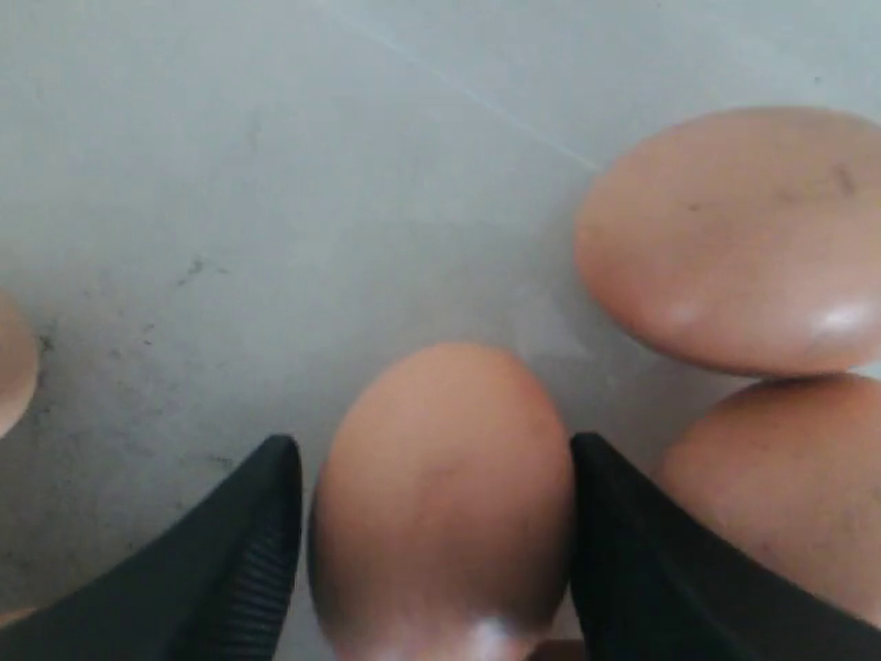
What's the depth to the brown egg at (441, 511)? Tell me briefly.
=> Somewhere near 3.8 in.
